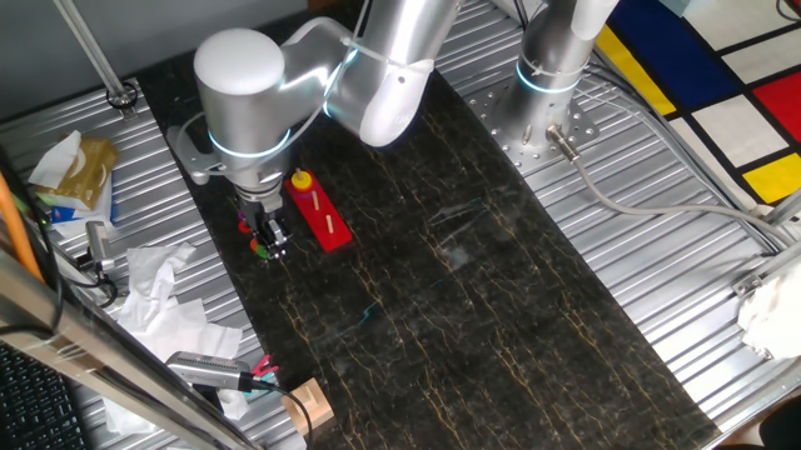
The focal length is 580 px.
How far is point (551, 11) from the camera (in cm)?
95.0
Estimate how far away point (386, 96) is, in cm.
65.6
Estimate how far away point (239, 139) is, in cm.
67.8
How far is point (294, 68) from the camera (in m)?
0.642
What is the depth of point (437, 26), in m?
0.631
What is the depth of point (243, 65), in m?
0.588
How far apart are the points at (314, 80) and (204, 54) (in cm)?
12.8
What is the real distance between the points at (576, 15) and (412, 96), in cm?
39.5
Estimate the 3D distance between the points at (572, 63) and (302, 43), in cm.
55.1
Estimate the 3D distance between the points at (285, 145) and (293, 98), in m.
0.101
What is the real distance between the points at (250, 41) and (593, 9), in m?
0.560
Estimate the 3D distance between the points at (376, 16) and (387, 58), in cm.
4.6
